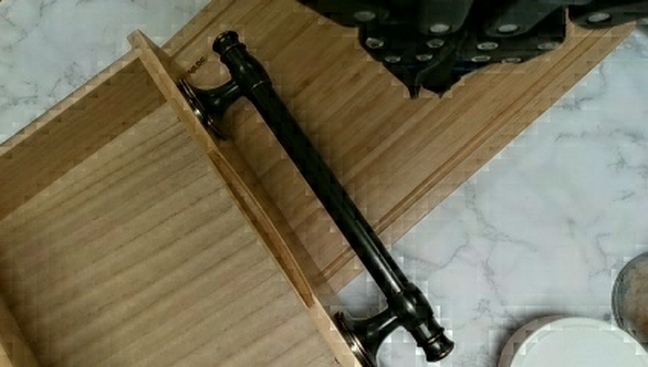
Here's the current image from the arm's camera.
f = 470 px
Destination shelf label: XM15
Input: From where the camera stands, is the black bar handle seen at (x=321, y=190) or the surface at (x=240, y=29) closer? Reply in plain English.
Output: The black bar handle seen at (x=321, y=190), I think.
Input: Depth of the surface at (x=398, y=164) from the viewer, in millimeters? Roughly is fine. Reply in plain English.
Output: Somewhere near 436 mm.
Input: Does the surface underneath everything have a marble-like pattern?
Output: Yes, it does.
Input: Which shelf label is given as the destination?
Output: The destination shelf label is XM15.
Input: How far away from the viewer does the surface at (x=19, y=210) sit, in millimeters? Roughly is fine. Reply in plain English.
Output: It's about 454 mm away.
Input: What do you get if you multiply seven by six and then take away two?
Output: Forty.
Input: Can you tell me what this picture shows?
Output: A wooden tray with a dark metal handle sits over a wooden board on a marble-patterned surface, with a black gripper at the top and a round white object at the lower right.
